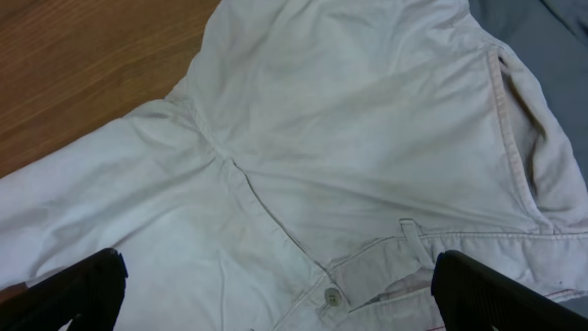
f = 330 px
Prompt: The distance from the gripper fingertips to the cloth @ 350,148 is what? Tell me briefly.
Response: It's 25.7 centimetres.

